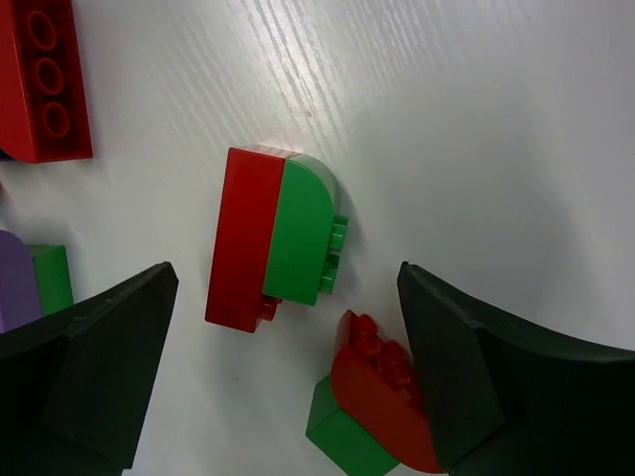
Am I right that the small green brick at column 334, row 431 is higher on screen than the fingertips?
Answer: no
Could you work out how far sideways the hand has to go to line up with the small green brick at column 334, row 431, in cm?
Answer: right by 1.7 cm
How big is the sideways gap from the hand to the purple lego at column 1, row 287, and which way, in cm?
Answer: left by 10.8 cm
